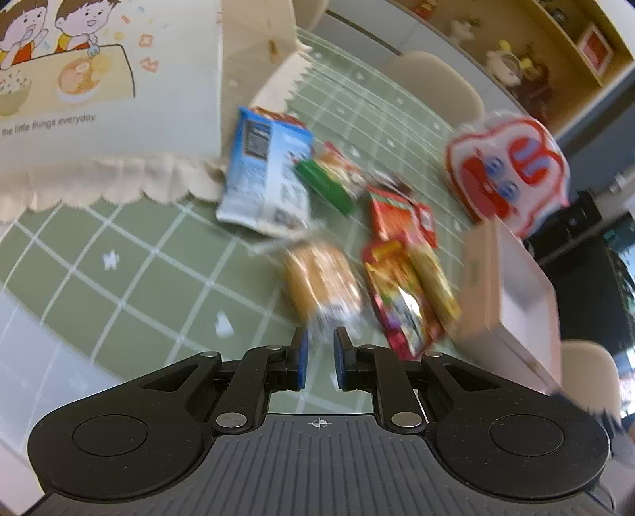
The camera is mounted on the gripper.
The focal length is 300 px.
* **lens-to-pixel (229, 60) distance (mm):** 369
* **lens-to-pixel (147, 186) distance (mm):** 216
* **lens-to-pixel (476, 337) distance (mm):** 288
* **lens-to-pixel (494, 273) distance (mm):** 315
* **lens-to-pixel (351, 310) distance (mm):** 218
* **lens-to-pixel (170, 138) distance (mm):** 216
